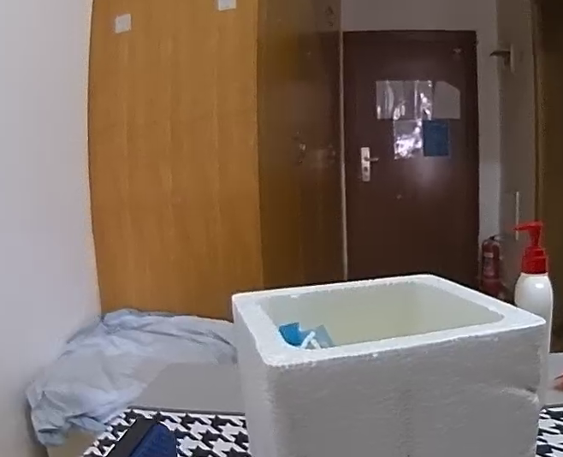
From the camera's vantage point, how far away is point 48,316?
143.8 centimetres

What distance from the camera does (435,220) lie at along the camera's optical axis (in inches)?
155.96

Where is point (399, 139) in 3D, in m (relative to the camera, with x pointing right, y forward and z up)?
(0.889, 3.951, 0.695)

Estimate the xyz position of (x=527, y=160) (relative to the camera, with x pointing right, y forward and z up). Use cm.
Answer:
(149.4, 297.4, 44.1)

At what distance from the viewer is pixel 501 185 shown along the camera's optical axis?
147.84 inches

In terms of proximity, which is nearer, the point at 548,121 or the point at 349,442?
the point at 349,442

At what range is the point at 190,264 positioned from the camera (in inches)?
65.28

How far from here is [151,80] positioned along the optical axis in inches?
63.45

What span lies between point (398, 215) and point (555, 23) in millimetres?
1943

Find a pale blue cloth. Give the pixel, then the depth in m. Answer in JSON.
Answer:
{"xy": [124, 365], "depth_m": 1.357}

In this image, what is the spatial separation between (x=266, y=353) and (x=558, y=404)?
15.31 inches

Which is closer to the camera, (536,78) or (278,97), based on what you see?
(278,97)

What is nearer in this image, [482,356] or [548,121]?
[482,356]

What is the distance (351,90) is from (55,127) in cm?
287.8

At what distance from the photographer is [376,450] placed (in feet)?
0.905

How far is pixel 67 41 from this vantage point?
150.9cm

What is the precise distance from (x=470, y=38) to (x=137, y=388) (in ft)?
11.884

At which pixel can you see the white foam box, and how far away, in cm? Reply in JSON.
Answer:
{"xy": [397, 425], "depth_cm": 27.8}

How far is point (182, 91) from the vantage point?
159.5 centimetres
